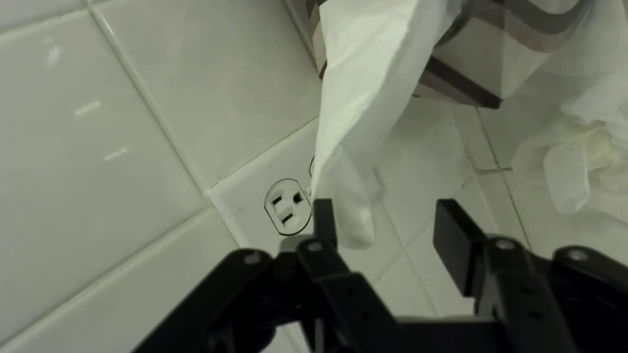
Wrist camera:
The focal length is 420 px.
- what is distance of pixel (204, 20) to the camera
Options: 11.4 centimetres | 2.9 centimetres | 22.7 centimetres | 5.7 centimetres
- 22.7 centimetres
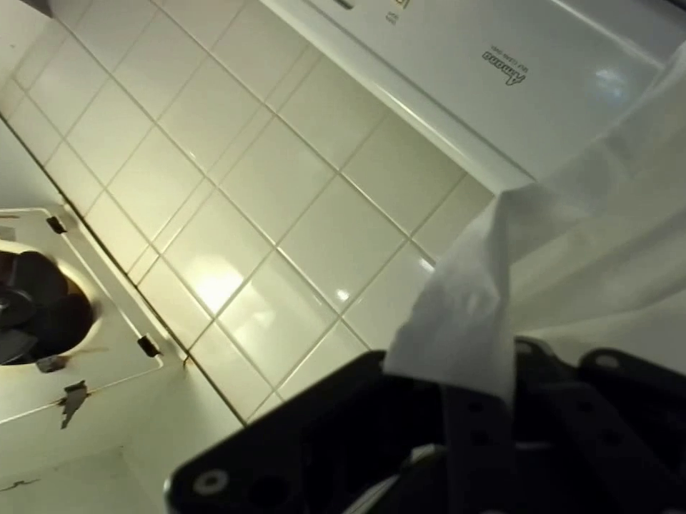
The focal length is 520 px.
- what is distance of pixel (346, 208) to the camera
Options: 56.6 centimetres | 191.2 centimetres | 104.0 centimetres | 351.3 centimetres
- 56.6 centimetres
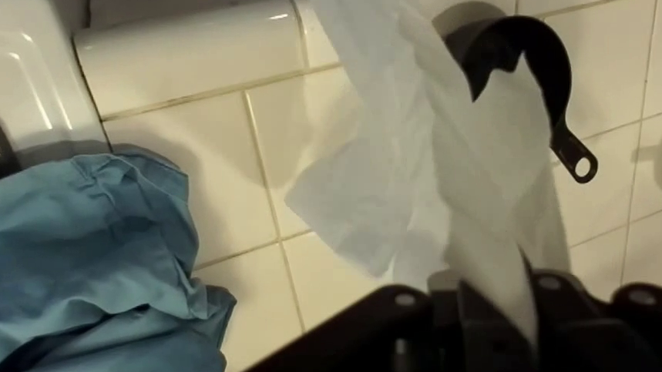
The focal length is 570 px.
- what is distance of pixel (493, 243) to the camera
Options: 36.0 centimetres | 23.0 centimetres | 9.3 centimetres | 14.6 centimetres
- 14.6 centimetres
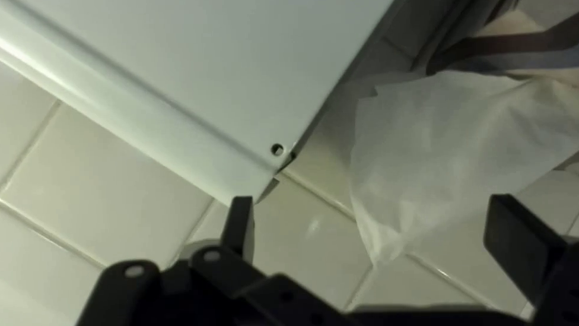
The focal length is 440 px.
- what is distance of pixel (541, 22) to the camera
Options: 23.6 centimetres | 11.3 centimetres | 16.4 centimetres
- 16.4 centimetres
